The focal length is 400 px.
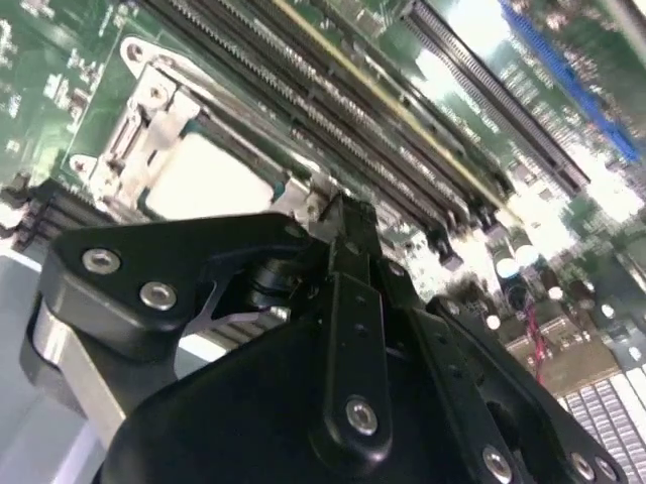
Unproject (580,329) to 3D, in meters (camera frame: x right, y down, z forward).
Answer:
(0.115, 0.040, 0.176)

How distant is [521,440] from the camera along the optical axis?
9.0cm

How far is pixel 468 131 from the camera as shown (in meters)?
0.141

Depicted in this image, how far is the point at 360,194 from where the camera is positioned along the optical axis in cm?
16.1

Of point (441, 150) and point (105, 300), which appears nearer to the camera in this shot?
point (105, 300)

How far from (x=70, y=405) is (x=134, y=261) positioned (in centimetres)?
3.3

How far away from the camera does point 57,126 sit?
0.508 feet

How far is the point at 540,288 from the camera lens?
0.176 metres

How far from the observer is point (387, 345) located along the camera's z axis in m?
0.101

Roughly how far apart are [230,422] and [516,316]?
166 millimetres

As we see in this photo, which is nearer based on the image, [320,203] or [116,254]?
[116,254]

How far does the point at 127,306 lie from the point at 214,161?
3.57 inches

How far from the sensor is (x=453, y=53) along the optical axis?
12.2 centimetres

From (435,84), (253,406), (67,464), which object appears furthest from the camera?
(67,464)

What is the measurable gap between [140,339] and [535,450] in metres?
0.085

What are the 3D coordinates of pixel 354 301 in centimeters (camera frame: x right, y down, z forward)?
(0.8, 1.5, 9.3)

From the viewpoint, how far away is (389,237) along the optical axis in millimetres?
173

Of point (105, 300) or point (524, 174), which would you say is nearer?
point (105, 300)

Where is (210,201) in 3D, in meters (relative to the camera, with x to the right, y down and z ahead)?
(-0.045, -0.015, 0.161)

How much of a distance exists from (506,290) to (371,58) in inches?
4.60

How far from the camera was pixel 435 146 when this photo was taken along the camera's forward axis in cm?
14.5

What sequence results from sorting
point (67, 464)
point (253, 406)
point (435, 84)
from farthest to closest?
point (67, 464)
point (435, 84)
point (253, 406)

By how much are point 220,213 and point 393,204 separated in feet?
0.231
